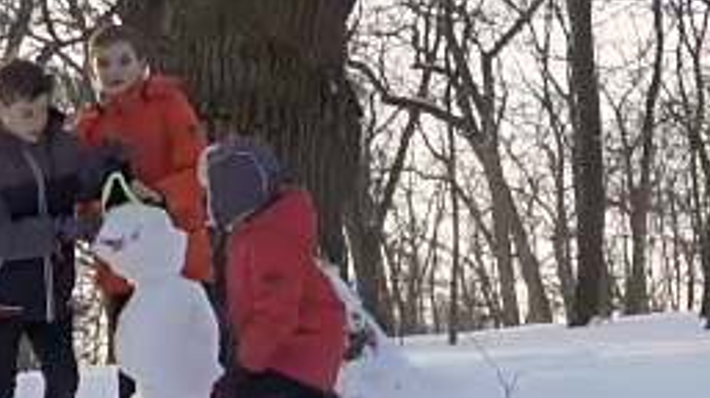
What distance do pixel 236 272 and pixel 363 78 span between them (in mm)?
19761

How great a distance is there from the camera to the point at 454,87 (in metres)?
27.5

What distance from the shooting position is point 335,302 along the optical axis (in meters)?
5.20

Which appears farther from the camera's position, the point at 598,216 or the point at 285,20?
the point at 598,216

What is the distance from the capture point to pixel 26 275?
5581mm

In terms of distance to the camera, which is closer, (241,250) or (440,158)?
(241,250)

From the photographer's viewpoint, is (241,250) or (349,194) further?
(349,194)

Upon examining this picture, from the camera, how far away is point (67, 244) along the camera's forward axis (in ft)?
18.5

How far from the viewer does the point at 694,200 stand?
38.4 m

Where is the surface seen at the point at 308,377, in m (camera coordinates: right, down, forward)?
(-0.14, 0.54, 5.10)

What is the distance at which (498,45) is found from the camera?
29.4m

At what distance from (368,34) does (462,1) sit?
1892mm

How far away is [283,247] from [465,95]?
22228 mm

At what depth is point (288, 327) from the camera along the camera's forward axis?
508 centimetres

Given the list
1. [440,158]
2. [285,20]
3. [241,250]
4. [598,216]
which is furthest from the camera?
[440,158]

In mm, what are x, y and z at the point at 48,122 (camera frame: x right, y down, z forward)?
(-1028, -255, 5687)

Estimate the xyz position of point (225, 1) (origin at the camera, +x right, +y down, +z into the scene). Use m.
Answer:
(-0.59, -0.91, 7.69)

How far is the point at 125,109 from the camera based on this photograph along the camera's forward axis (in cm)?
619

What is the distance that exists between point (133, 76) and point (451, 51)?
21875mm

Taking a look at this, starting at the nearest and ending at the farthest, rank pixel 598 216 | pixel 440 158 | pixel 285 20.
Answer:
pixel 285 20 < pixel 598 216 < pixel 440 158

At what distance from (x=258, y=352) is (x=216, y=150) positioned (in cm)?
63

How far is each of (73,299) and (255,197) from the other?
3.56 ft

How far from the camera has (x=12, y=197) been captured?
5.59 m
